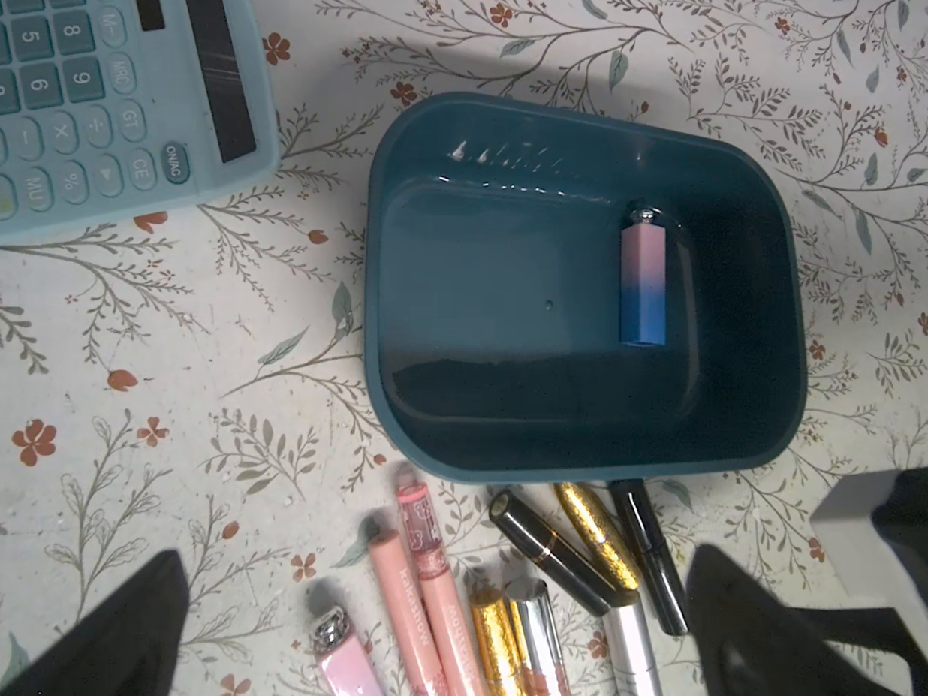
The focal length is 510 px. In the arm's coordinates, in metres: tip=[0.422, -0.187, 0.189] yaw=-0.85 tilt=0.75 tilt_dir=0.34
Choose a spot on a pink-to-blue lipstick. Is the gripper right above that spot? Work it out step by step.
Pink-to-blue lipstick: pixel (646, 247)
Where the gripper would land: (322, 468)
Gap right in the image ≈ 0.182 m
Gap up in the image ≈ 0.115 m
Image right, in the arm's axes = (cos(yaw), sin(yaw)) = (cos(-0.85), sin(-0.85)) = (0.660, -0.751)
Image up, in the arm's axes = (-sin(yaw), cos(yaw)) = (0.751, 0.660)
Move = gap right × image right + gap up × image up = 0.182 × (0.660, -0.751) + 0.115 × (0.751, 0.660) = (0.206, -0.061) m
Target = tip + move = (0.422, -0.187) + (0.206, -0.061) = (0.628, -0.248) m
Distance to move = √(0.206² + (-0.061)²) = 0.215 m
Lined up (within 0.02 m)? 0.215 ≥ 0.02, so no
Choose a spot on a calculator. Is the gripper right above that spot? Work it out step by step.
Calculator: pixel (90, 88)
Where the gripper would land: (322, 468)
Gap right in the image ≈ -0.112 m
Gap up in the image ≈ 0.159 m
Image right, in the arm's axes = (cos(yaw), sin(yaw)) = (cos(-0.85), sin(-0.85)) = (0.660, -0.751)
Image up, in the arm's axes = (-sin(yaw), cos(yaw)) = (0.751, 0.660)
Move = gap right × image right + gap up × image up = -0.112 × (0.660, -0.751) + 0.159 × (0.751, 0.660) = (0.045, 0.189) m
Target = tip + move = (0.422, -0.187) + (0.045, 0.189) = (0.467, 0.002) m
Distance to move = √(0.045² + 0.189²) = 0.194 m
Lined up (within 0.02 m)? 0.194 ≥ 0.02, so no
